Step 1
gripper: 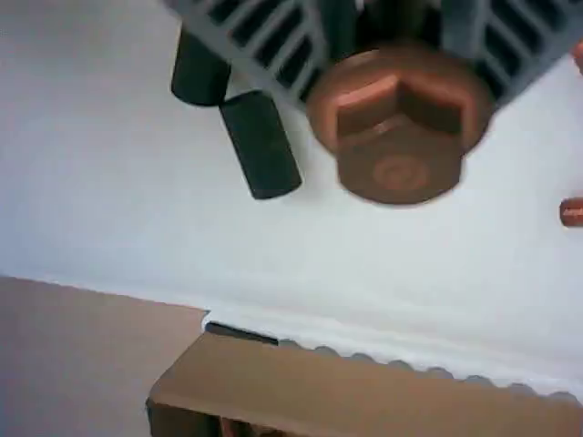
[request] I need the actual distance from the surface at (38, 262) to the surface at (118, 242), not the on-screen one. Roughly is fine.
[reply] 42 mm
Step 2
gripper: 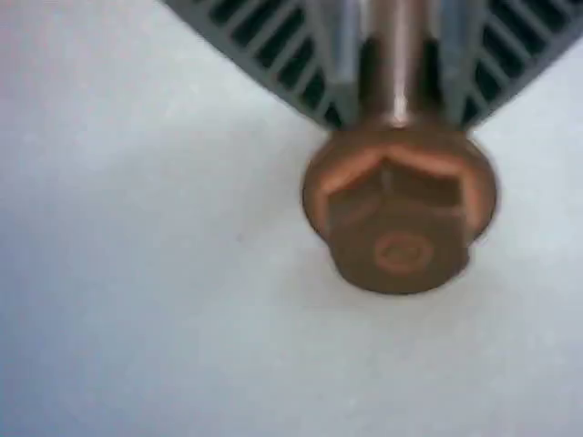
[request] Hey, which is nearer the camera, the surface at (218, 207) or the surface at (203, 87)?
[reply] The surface at (203, 87)
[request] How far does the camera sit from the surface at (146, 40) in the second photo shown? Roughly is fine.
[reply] 107 mm
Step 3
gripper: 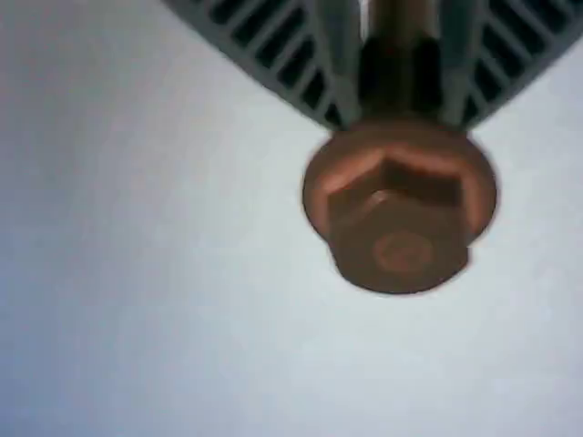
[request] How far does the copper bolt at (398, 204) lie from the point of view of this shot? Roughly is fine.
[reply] 61 mm
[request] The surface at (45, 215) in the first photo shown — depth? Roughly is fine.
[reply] 238 mm
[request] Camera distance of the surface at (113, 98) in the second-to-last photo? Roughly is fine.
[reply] 119 mm
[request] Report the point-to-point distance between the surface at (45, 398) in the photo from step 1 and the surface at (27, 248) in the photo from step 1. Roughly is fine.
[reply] 79 mm
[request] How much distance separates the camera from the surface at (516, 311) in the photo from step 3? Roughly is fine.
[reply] 329 mm
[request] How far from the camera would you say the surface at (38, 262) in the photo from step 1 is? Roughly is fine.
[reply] 228 mm
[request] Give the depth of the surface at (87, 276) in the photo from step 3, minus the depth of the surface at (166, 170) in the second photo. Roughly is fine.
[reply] 145 mm
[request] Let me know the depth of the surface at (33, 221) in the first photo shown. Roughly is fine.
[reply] 234 mm
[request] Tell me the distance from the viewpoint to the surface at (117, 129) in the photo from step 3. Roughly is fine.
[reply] 276 mm
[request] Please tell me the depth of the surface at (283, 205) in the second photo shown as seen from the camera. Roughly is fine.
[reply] 123 mm
